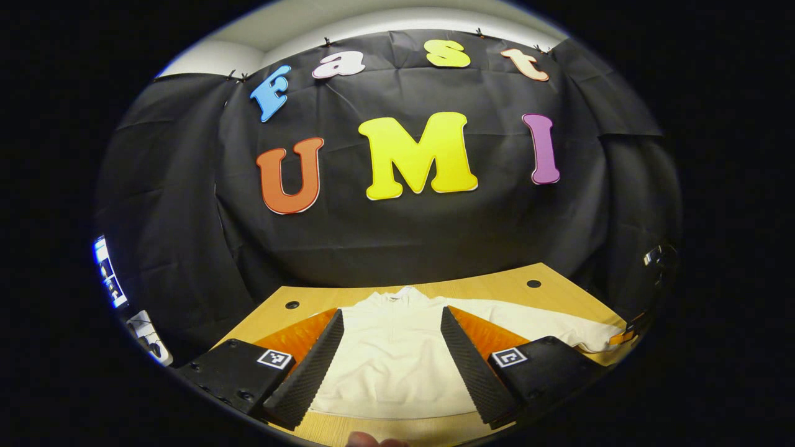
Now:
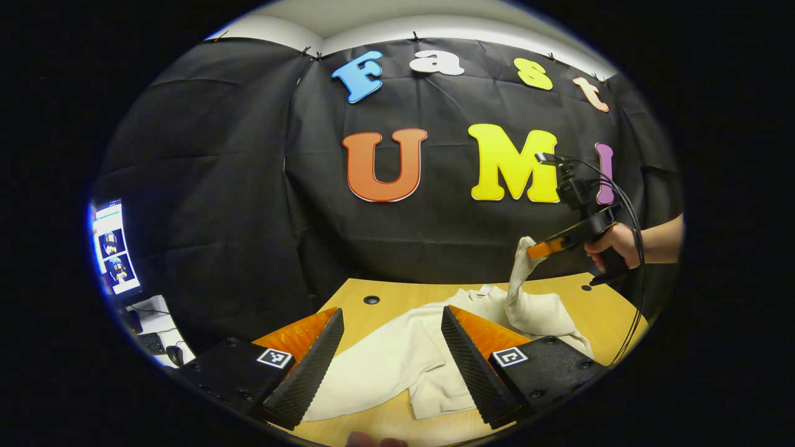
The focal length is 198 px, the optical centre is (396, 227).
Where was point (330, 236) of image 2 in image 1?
[259, 250]
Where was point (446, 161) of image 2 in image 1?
[342, 164]
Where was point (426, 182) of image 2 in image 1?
[326, 189]
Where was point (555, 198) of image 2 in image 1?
[470, 185]
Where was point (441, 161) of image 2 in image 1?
[339, 165]
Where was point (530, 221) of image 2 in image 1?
[438, 215]
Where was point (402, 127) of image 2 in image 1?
[303, 138]
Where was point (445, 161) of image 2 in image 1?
[342, 164]
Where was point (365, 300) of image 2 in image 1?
[287, 306]
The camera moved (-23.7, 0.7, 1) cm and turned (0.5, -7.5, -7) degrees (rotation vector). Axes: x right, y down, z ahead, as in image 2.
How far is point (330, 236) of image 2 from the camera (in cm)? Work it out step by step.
Match in image 1: (259, 250)
Lens distortion: too large to triangulate
Estimated depth ≈ 76.4 cm
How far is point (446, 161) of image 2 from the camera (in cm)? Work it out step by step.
Match in image 1: (342, 164)
Lens distortion: too large to triangulate
Estimated depth ≈ 60.7 cm
